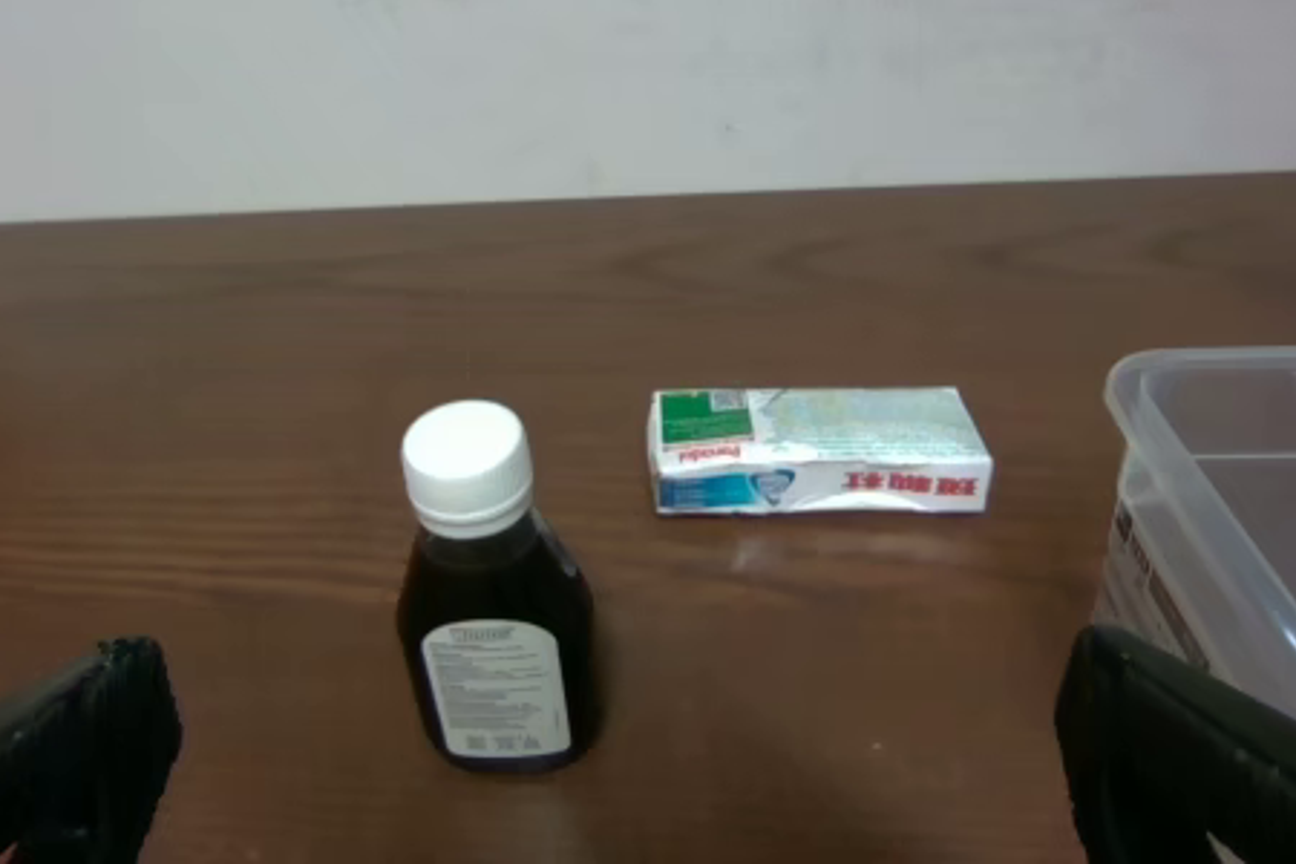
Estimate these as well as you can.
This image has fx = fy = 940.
Is the box at (764, 450) too wide to fit in the gripper, which opens to 10 centimetres? no
Can you confirm whether the bottle is narrower than 8 centimetres? yes
Toward the bottle in the image: is the box at (764, 450) moved up or down? down
Compared with the box at (764, 450), which side is the bottle on in the image, left or right? left
